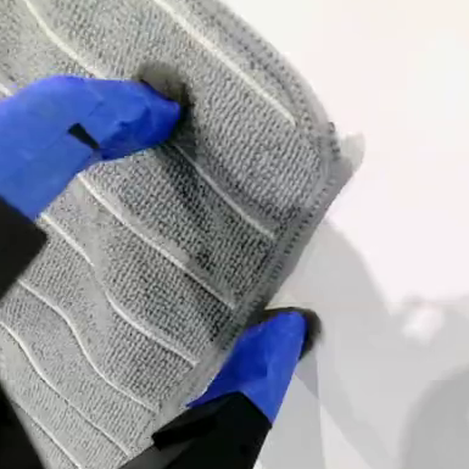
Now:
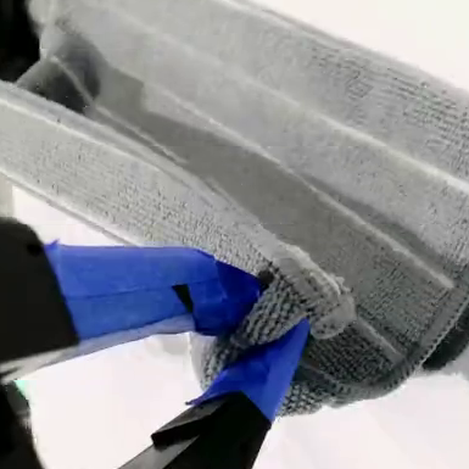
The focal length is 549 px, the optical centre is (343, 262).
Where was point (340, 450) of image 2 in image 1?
out of view
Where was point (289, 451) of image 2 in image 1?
out of view
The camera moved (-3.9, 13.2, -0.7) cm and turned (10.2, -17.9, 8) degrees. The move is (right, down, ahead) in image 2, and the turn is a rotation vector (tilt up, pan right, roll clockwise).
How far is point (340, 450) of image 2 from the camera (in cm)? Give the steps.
Same point in image 1: out of view, so can't triangulate
Depth ≈ 25.8 cm
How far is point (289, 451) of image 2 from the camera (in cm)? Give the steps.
Same point in image 1: out of view, so can't triangulate
Depth ≈ 28.4 cm
